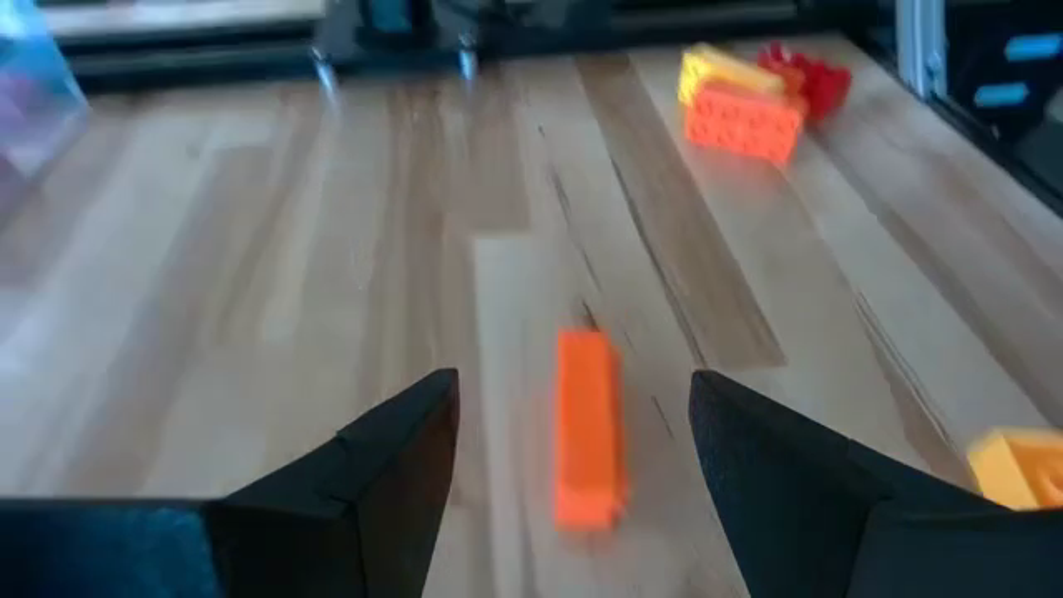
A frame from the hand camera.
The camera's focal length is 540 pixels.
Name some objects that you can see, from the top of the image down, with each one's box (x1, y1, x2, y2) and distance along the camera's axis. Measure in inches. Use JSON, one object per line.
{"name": "red block", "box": [757, 42, 852, 121], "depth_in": 14.0}
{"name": "yellow block", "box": [678, 45, 786, 105], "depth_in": 13.6}
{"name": "orange block", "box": [684, 81, 806, 166], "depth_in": 12.9}
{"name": "orange block", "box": [555, 329, 628, 530], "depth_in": 6.8}
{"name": "yellow block", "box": [968, 430, 1063, 510], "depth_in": 7.0}

